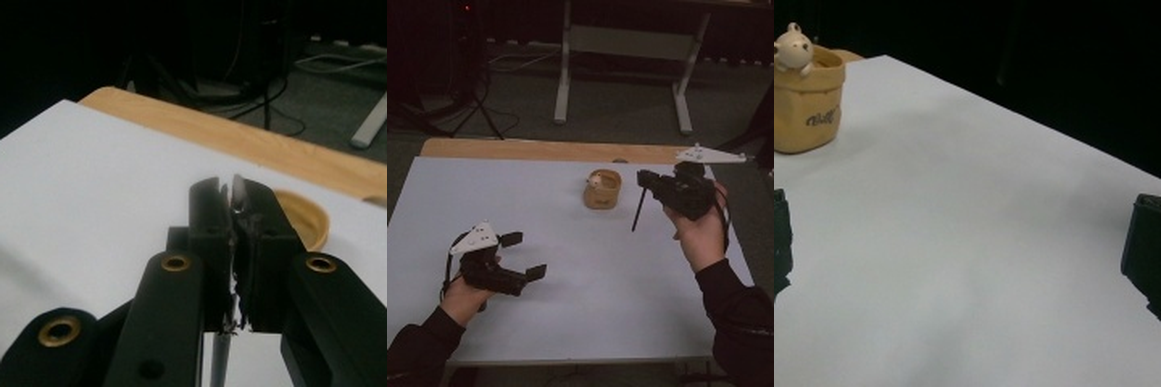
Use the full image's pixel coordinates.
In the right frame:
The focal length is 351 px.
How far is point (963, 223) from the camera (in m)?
0.298
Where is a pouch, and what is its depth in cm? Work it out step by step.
Location: (795, 102)
Opposite edges: (788, 154), (803, 34)
Span in pixels = √((803 − 788)² + (154 − 34)²) = 121 px
Actual span ≈ 10.1 cm
Distance from the camera = focal length × actual span ÷ span in pixels = 351 × 10.1 ÷ 121 = 29.3 cm
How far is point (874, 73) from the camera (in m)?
0.540
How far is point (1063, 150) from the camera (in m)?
0.479
